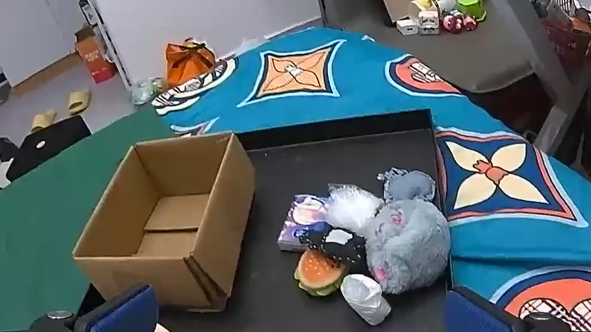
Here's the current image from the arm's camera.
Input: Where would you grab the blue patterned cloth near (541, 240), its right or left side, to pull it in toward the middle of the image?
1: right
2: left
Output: 2
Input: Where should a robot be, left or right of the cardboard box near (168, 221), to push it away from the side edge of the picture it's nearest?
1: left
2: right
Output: 1
